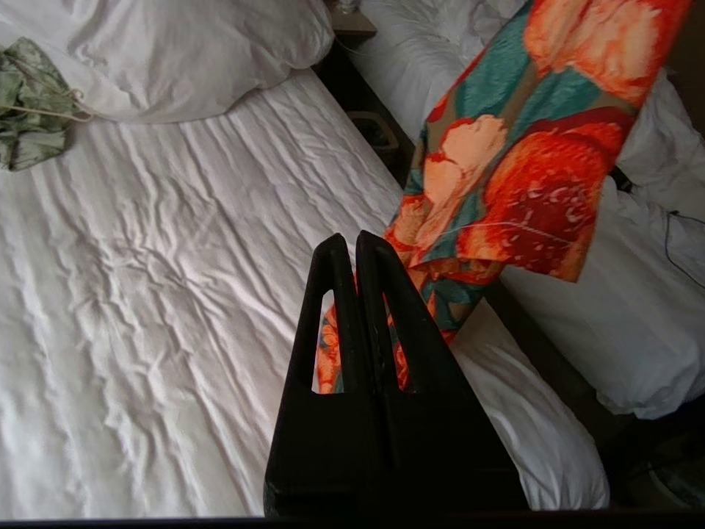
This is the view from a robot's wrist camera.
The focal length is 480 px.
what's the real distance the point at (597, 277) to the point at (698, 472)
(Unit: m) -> 0.873m.
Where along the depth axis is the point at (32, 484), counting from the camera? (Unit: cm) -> 53.2cm.
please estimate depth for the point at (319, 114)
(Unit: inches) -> 47.8in.
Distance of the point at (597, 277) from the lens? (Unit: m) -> 1.309m.
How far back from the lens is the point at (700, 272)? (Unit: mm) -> 1346mm.
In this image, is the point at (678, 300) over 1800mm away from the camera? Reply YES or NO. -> NO.
